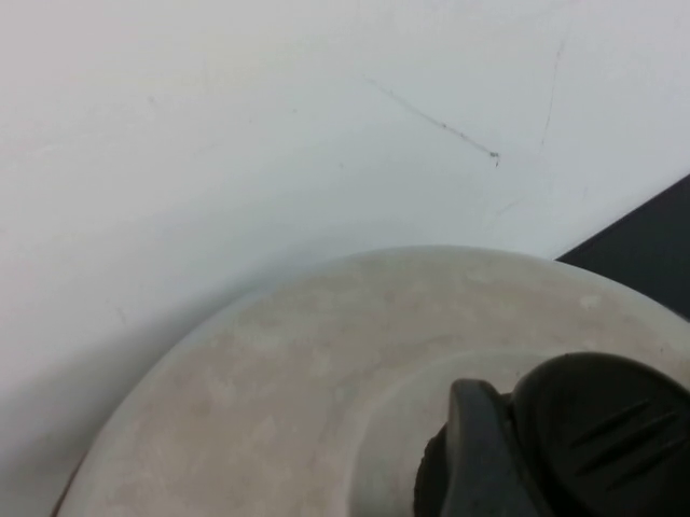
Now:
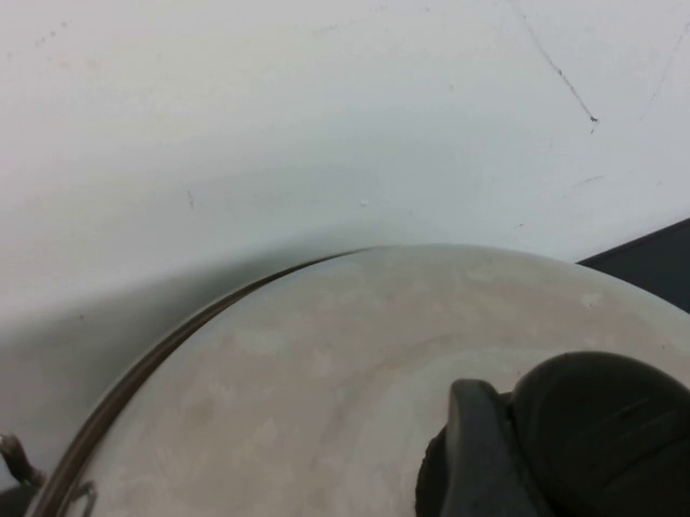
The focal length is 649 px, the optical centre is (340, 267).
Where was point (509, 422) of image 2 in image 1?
on the gripper
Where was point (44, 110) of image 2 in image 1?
out of view
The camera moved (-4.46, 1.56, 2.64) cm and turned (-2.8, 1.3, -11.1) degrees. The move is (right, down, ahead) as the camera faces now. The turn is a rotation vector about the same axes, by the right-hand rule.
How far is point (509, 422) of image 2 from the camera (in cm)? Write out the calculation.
In image 1: it moves with the camera, so can't triangulate
Depth ≈ 9.4 cm
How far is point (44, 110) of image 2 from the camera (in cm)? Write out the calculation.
In image 1: out of view, so can't triangulate
Depth ≈ 19.7 cm
